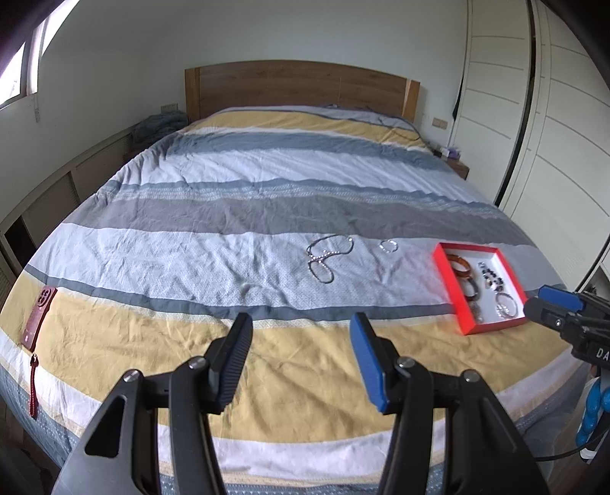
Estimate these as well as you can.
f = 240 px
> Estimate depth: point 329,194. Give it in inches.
24.1 in.
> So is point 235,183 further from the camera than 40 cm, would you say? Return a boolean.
True
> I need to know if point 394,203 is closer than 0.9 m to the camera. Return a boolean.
True
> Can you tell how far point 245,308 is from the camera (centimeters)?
I'd estimate 33.7 cm.
